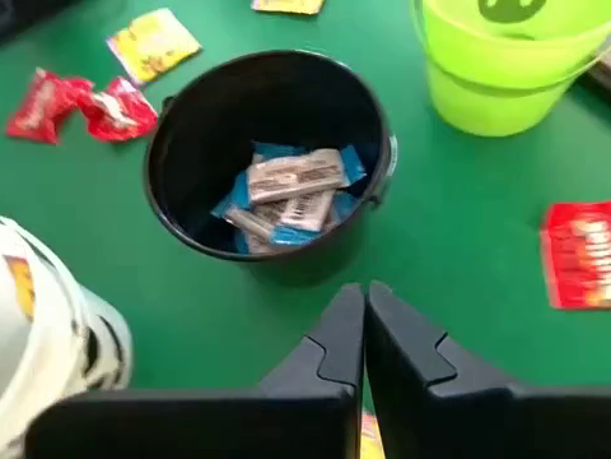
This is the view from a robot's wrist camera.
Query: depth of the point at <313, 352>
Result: Approx. 0.067 m
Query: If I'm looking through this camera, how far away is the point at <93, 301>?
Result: Approx. 0.297 m
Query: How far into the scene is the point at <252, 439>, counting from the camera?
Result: Approx. 0.035 m
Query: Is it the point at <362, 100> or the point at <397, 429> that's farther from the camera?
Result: The point at <362, 100>
